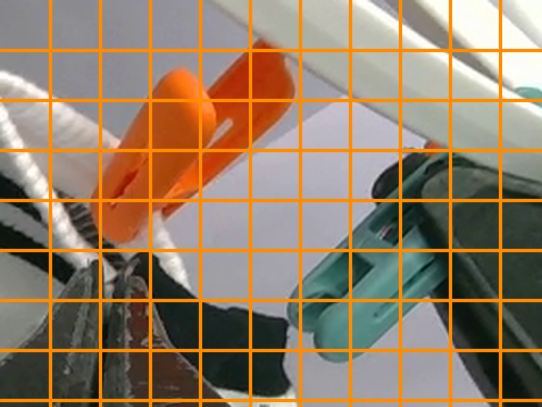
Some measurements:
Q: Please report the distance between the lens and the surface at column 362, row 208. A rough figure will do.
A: About 79 cm.
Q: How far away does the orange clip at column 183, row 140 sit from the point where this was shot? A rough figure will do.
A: About 16 cm.
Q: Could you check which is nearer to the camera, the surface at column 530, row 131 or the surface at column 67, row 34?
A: The surface at column 530, row 131.
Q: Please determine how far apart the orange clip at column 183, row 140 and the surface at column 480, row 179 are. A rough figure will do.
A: About 6 cm.
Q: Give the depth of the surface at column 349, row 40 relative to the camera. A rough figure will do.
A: About 15 cm.
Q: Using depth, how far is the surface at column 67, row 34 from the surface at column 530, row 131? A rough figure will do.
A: About 52 cm.
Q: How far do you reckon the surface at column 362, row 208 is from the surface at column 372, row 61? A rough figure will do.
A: About 64 cm.
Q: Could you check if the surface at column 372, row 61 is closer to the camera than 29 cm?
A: Yes.
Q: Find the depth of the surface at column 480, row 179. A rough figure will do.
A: About 18 cm.
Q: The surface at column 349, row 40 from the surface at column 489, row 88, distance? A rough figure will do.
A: About 3 cm.
